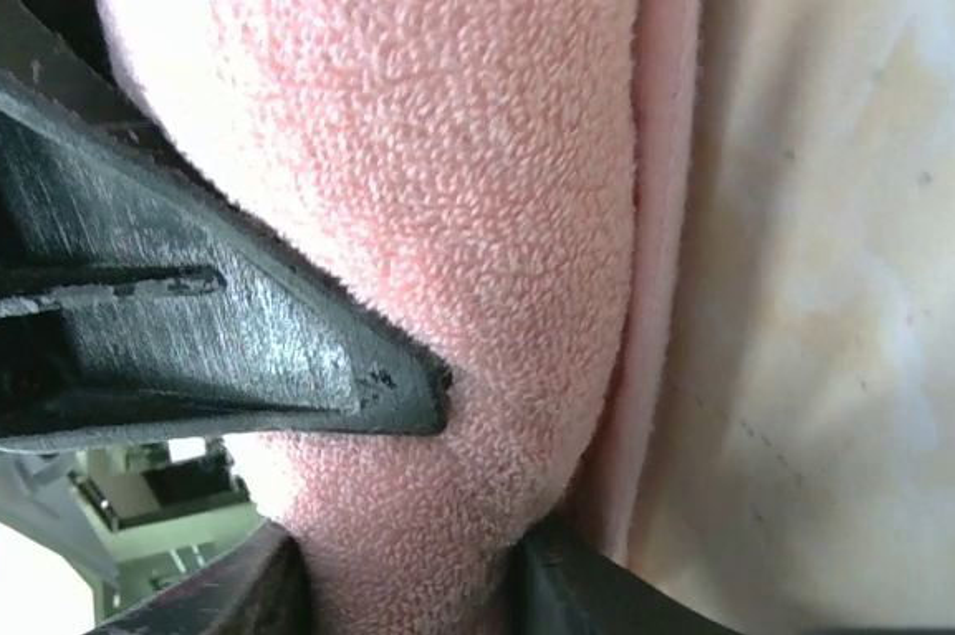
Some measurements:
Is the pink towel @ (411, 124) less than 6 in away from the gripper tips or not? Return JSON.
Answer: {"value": true}
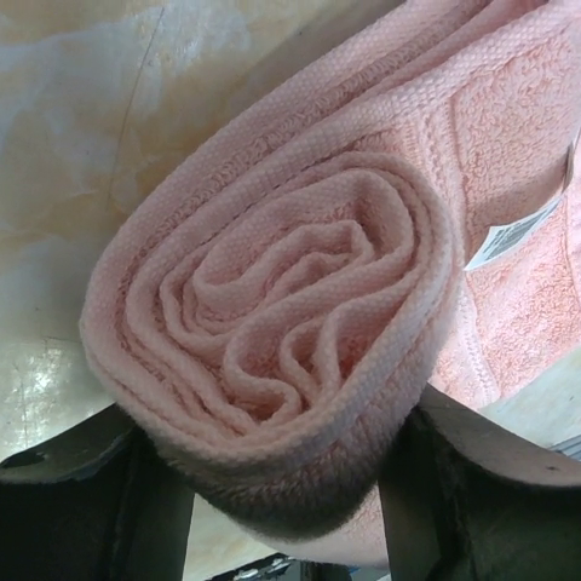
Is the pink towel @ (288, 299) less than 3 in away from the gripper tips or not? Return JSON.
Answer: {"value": true}
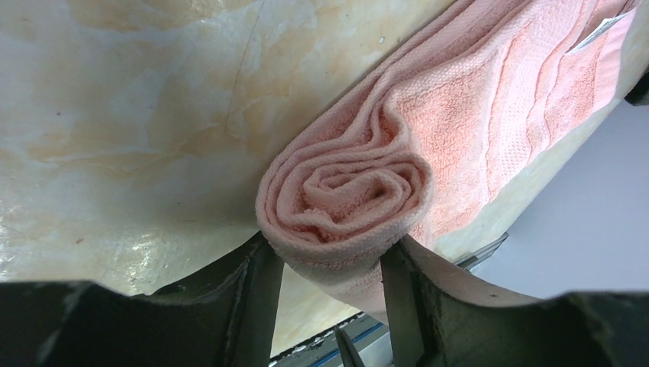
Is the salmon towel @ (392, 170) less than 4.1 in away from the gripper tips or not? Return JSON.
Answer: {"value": true}
